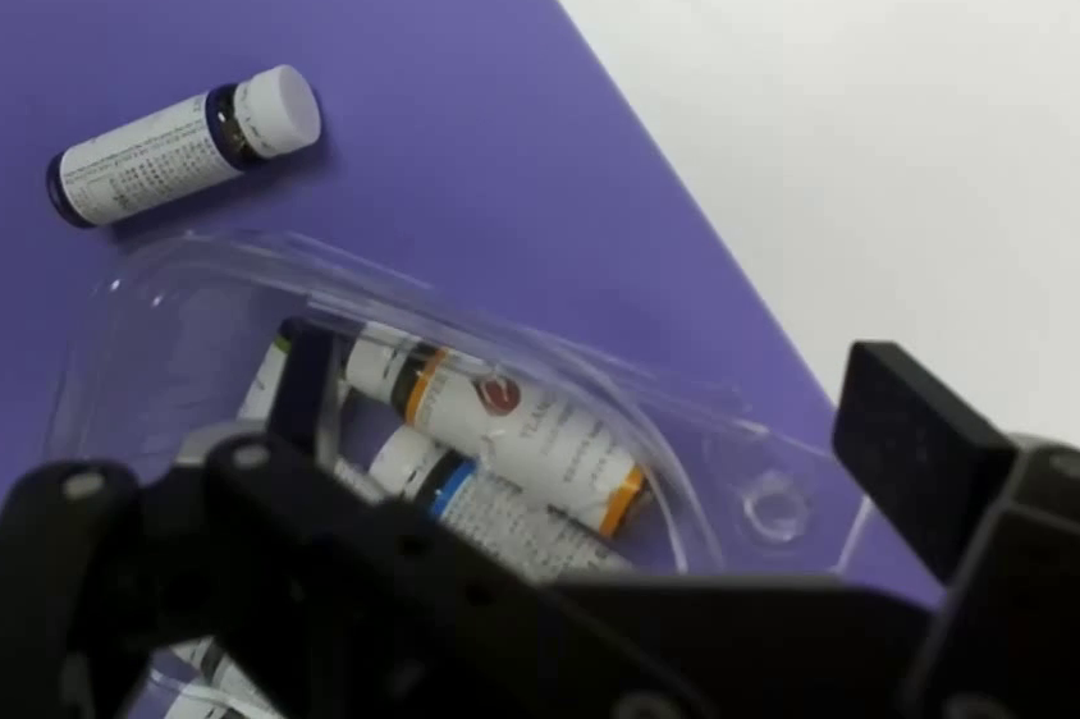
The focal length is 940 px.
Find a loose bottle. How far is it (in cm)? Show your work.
Pixel: (173, 151)
Edges: (51, 201), (315, 97)
Size in the image = sqrt((315 - 51)**2 + (201 - 97)**2) = 284 px
Actual size ~ 8.3 cm
Distance = focal length * actual size / size in the image = 940 * 8.3 / 284 = 27.5 cm
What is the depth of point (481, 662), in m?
0.075
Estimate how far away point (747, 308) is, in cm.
22.6
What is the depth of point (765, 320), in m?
0.225
